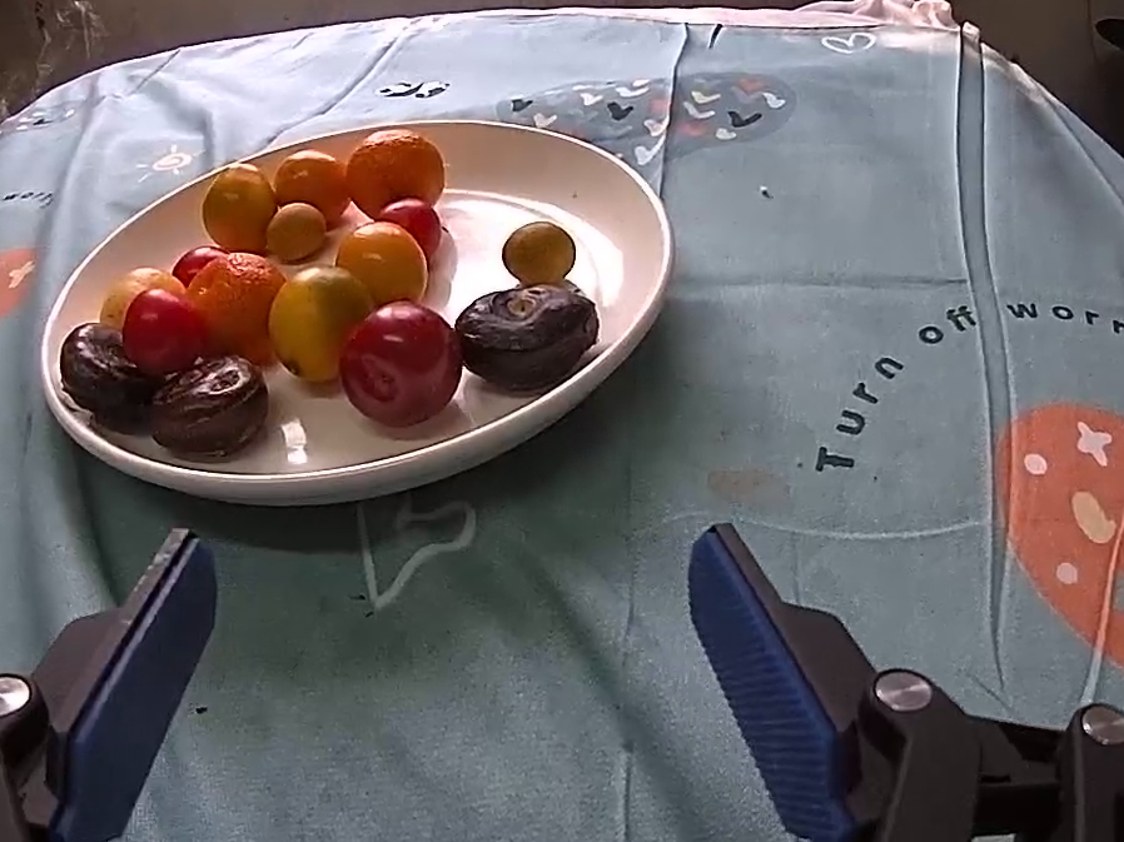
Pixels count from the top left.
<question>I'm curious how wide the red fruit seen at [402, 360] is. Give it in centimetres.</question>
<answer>3.9 cm</answer>
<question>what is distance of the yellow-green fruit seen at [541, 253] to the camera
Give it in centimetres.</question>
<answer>29.6 cm</answer>
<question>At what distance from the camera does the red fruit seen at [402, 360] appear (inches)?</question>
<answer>9.1 in</answer>
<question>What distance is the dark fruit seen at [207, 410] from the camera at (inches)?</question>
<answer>9.4 in</answer>
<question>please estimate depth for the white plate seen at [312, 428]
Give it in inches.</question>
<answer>10.1 in</answer>
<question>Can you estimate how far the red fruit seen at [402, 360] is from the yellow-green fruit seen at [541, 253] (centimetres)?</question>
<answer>9.0 cm</answer>
